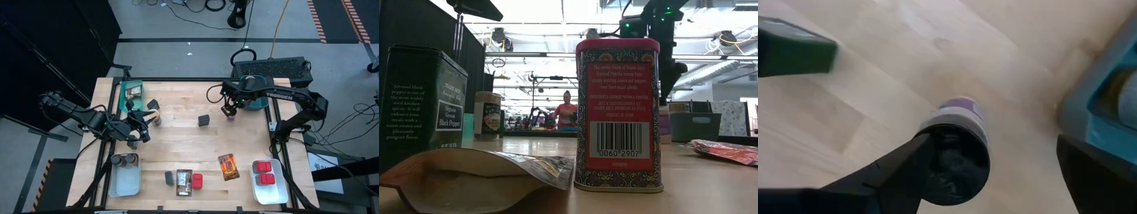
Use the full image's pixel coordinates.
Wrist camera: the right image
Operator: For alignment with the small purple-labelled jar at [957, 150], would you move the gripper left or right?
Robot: left
